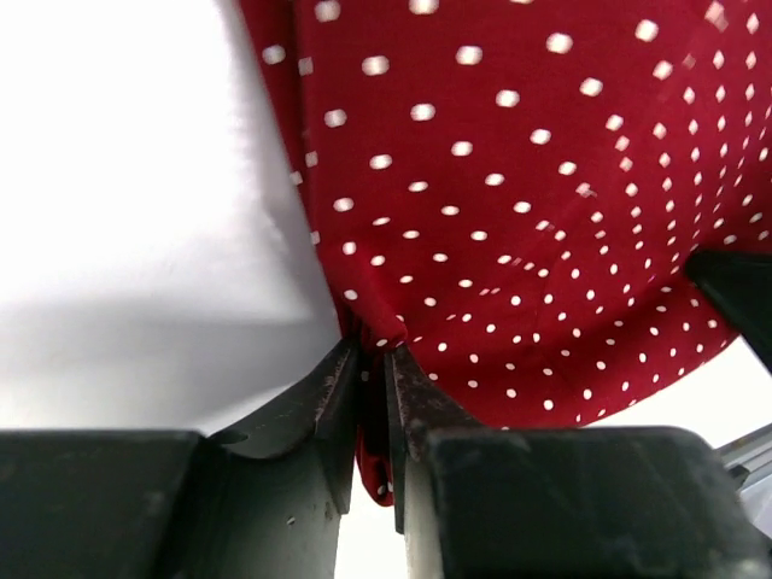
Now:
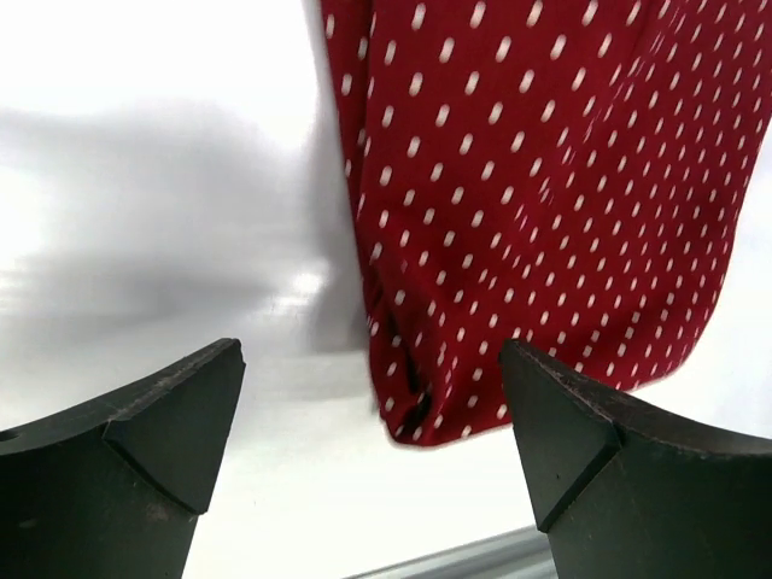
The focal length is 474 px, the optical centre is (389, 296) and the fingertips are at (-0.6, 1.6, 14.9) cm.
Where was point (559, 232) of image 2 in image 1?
[597, 224]
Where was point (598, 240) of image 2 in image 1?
[641, 226]
